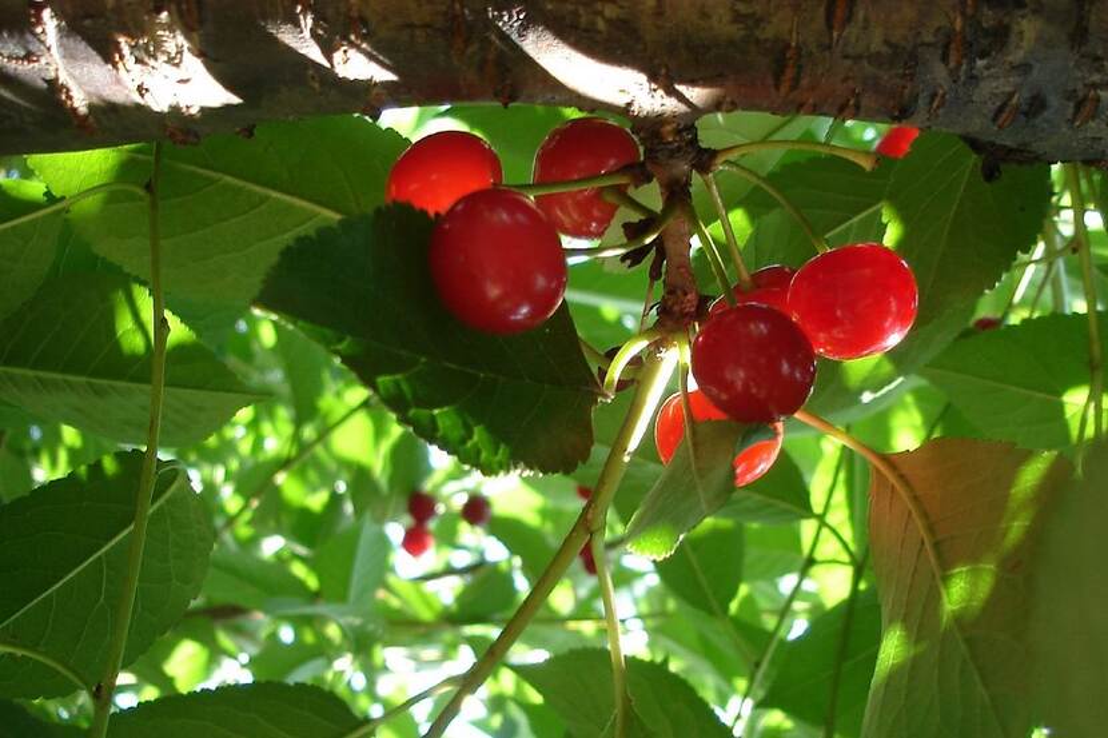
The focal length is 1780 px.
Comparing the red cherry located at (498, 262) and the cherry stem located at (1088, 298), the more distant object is the cherry stem.
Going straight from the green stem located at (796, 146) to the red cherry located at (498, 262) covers 0.063 m.
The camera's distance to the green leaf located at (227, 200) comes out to 0.279 m.
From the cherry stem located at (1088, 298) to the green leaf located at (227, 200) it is 0.147 m.
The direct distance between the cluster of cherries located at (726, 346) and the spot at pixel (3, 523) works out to 0.122 m.
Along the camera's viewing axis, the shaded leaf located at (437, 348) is 0.224 m out.
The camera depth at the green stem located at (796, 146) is 0.261 m.
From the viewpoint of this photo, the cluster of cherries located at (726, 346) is 0.231 m away.
